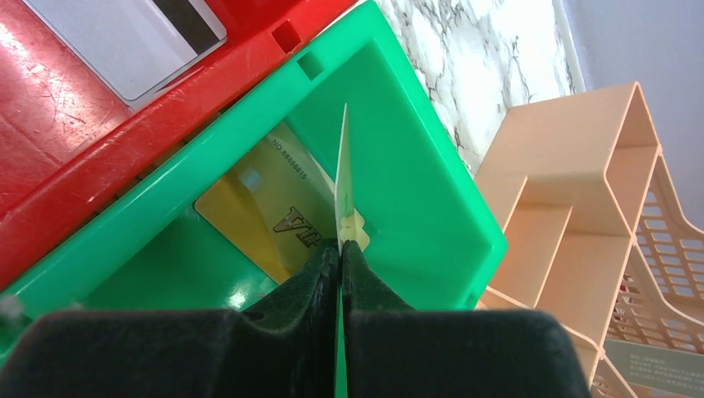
Q: Is the camera more than 80 mm away from the green bin at (415, 174)?
A: Yes
Q: What's the distance from my viewpoint to pixel (379, 36) in mm?
A: 115 mm
Q: Please report the distance between the lens and the gold card at (257, 211). (in mm)
A: 170 mm
Q: How far is pixel (173, 355) from where the picture was taken in mm?
A: 31 mm
Q: Pixel (430, 273) or pixel (555, 379), farther from camera?
A: Pixel (430, 273)
Q: Roughly how far is the gold card at (257, 211) from the green bin at (415, 174) in the actual scene in mm?
A: 75 mm
Q: What's the distance from my viewpoint to pixel (66, 61) in mm?
A: 130 mm
